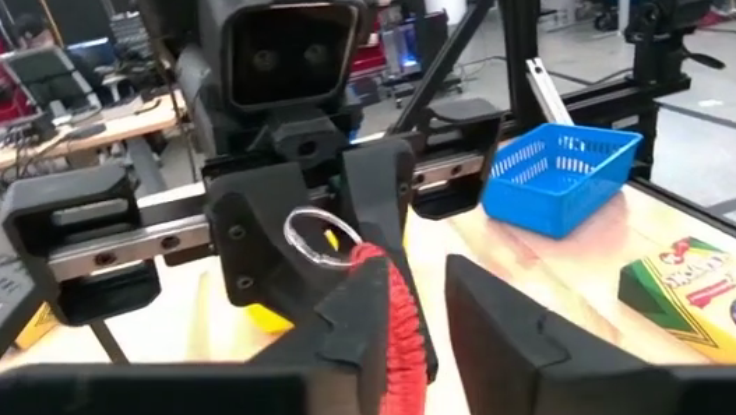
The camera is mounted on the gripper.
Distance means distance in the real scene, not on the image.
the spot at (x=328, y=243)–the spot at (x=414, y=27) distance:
154.9 inches
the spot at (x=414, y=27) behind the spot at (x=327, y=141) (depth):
141.2 inches
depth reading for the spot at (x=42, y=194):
5.1 inches
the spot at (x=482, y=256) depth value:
16.7 inches
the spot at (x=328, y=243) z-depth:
5.8 inches
